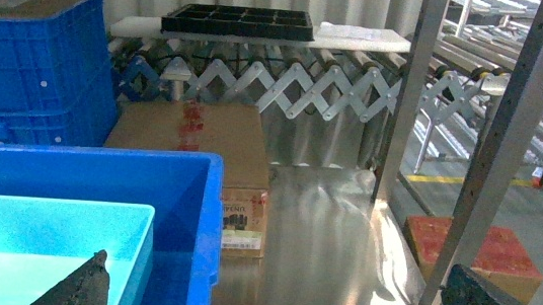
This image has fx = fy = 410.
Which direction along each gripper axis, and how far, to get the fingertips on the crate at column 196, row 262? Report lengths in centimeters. You'd move 5.3 cm left, 18.9 cm down and 21.4 cm forward.
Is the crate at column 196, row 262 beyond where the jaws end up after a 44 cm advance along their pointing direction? No
